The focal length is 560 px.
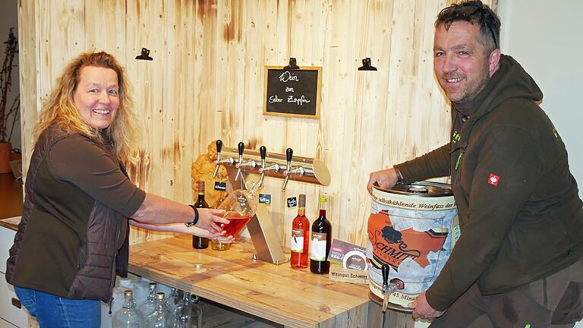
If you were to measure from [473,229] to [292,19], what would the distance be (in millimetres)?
1433

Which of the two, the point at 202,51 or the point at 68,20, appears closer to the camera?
the point at 68,20

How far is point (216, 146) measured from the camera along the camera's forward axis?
8.20 feet

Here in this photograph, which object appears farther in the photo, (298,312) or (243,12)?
(243,12)

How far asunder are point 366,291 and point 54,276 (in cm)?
110

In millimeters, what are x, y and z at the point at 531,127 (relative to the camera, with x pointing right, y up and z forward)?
(641, 99, 1503)

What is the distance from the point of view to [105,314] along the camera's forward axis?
8.02 feet

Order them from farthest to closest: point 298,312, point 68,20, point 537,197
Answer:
point 68,20 > point 298,312 > point 537,197

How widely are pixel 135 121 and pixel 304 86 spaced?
2.55 ft

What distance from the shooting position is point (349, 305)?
6.46 ft

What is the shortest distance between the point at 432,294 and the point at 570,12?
101cm

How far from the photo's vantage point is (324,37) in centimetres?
248

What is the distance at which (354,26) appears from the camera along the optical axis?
2381 millimetres

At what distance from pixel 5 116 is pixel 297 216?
3.76 m

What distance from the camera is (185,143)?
9.39ft

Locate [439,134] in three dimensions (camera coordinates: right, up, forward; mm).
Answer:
(573, 116, 2180)

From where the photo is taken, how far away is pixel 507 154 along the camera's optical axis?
1477 millimetres

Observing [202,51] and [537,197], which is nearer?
[537,197]

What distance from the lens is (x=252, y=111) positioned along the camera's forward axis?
9.06 ft

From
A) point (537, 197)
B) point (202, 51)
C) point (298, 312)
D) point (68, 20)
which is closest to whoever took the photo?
point (537, 197)

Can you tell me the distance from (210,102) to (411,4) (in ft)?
3.85

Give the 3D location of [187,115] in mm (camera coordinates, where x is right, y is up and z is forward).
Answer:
(-526, 248, 2850)

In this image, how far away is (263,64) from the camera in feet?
8.84
